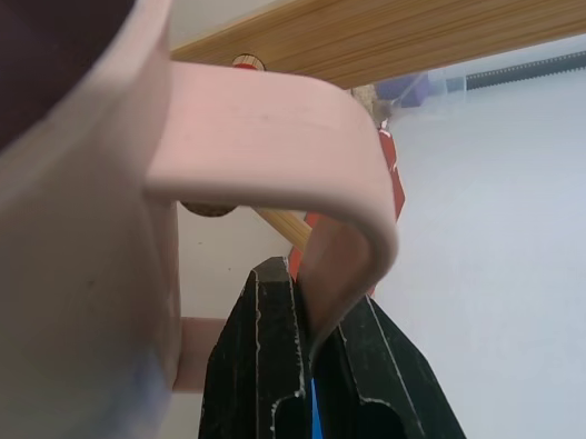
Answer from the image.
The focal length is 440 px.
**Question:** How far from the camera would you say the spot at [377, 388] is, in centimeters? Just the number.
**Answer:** 6.2

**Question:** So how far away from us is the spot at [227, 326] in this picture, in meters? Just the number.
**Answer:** 0.072

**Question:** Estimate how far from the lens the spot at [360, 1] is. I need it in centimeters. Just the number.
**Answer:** 10.4

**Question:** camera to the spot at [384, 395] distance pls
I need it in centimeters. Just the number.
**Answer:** 6.1

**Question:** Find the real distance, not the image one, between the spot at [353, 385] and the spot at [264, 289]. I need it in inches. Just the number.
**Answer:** 0.9

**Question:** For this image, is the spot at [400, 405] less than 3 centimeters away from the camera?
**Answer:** no

